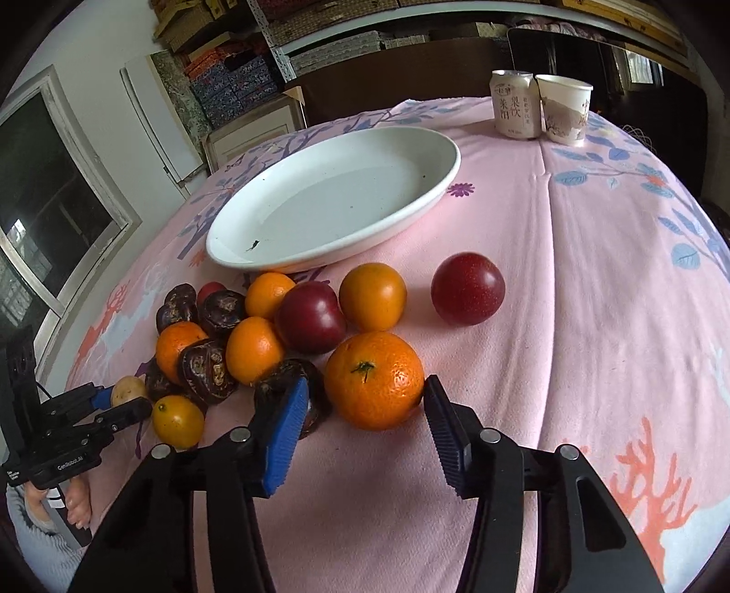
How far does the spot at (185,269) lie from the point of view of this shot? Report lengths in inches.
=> About 12 in.
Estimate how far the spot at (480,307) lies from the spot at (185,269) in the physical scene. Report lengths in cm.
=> That's roughly 33 cm.
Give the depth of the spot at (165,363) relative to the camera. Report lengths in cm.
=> I'd estimate 15 cm.
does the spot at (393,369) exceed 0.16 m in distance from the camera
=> No
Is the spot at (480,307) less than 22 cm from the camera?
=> Yes
